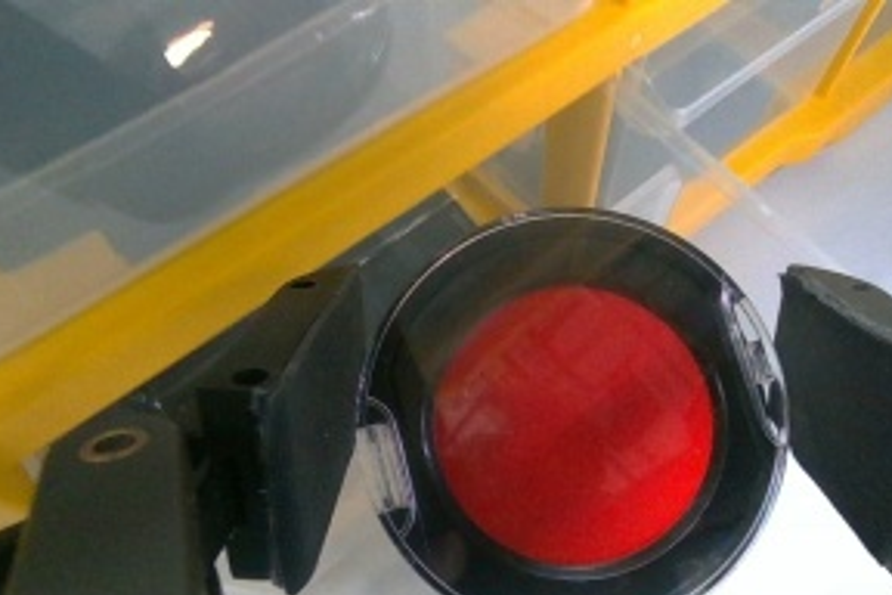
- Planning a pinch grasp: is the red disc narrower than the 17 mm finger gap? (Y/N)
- N
